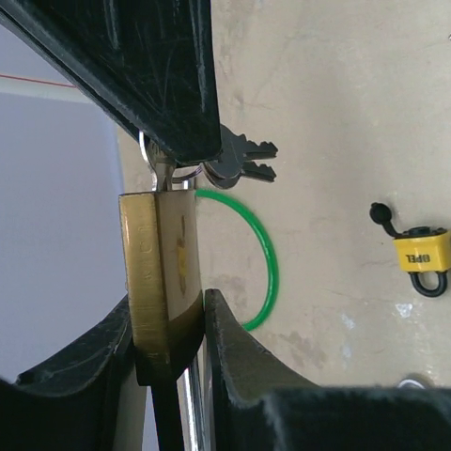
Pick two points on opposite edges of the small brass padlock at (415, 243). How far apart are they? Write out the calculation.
Real span: about 4.5 cm
Edges: (398, 254), (442, 228)
Apparent span = sqrt((442 - 398)^2 + (254 - 228)^2) = 51 px
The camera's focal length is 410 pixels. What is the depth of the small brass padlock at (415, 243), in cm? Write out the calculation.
Distance from the camera = focal length * real span / apparent span = 410 * 4.5 / 51 = 36.2 cm
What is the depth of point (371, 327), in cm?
45.0
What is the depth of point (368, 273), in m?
0.448
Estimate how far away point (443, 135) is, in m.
0.380
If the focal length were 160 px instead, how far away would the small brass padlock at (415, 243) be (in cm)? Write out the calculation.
Distance from the camera = focal length * real span / apparent span = 160 * 4.5 / 51 = 14.1 cm
